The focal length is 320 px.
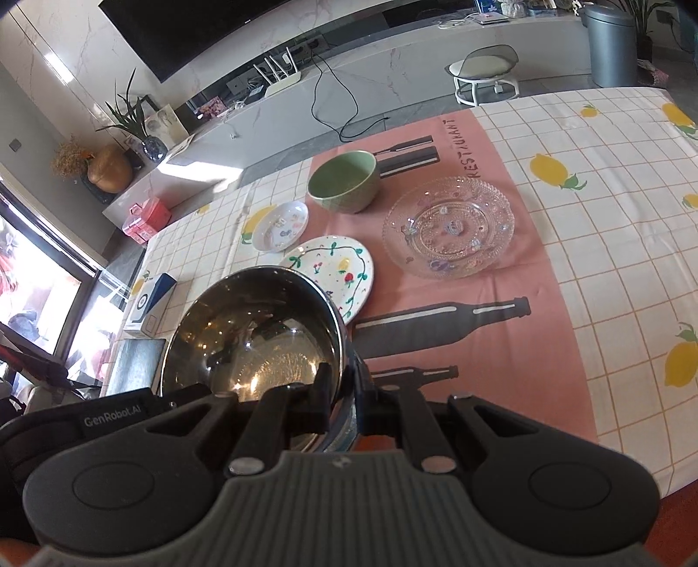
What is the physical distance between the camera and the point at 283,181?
1.791ft

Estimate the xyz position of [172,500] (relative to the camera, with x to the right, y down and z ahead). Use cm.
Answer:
(-2.9, 3.5, 4.2)

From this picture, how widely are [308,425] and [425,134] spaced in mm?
484

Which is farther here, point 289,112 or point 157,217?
point 157,217

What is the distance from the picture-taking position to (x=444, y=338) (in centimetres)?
28.2

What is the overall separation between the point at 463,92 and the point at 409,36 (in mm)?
380

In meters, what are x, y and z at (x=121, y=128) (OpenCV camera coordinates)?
(-1.316, -0.986, 1.419)

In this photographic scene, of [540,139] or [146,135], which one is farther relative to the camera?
[146,135]

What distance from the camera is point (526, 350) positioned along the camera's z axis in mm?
242

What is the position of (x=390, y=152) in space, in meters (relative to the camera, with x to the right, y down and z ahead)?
(0.071, -0.216, 0.464)

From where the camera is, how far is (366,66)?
1150mm

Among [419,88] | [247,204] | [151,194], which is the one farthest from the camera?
[151,194]

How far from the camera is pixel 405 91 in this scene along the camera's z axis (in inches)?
48.76

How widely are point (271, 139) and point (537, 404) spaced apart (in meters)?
1.61

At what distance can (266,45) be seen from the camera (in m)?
1.24

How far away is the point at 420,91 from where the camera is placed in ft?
4.03

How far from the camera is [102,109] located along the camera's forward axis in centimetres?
137.7

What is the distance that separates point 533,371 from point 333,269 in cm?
24.0

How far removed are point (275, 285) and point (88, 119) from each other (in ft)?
7.71

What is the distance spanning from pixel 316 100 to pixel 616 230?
1.39m

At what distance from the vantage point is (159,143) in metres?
1.56

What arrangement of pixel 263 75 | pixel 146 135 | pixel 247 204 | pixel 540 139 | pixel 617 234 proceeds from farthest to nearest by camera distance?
pixel 146 135 > pixel 263 75 > pixel 247 204 > pixel 540 139 > pixel 617 234

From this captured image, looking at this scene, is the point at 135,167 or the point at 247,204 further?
the point at 135,167
